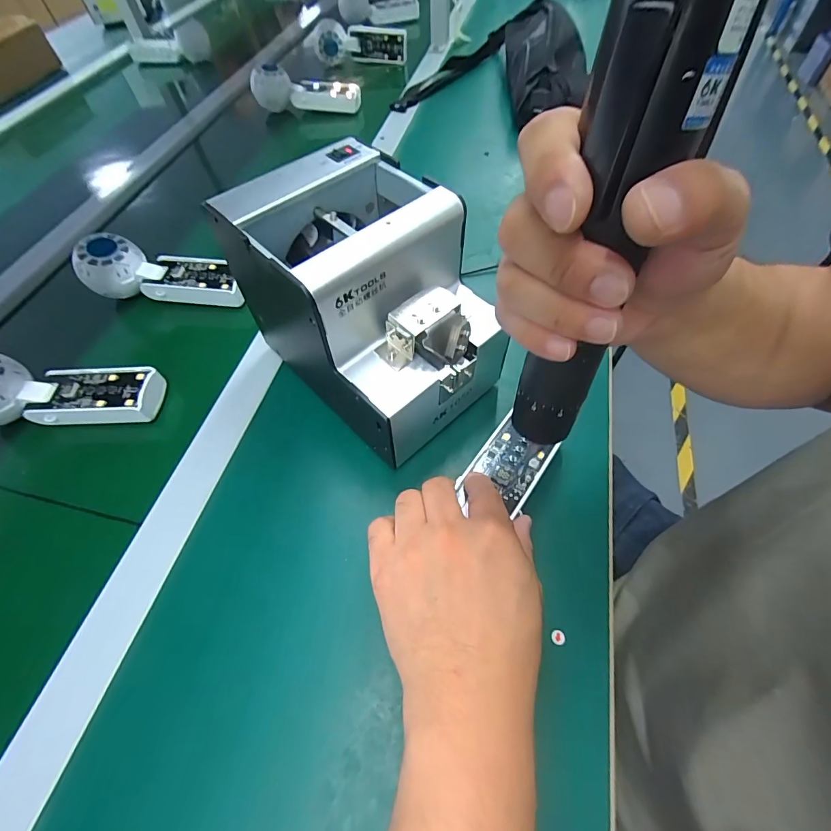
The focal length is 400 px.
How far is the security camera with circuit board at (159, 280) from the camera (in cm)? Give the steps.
Edge pixels: (71, 258), (244, 298)
Actual span ~ 18.5 cm
Apparent span = sqrt((244 - 71)**2 + (298 - 258)**2) = 178 px
Distance from the camera = focal length * actual span / apparent span = 400 * 18.5 / 178 = 41.6 cm
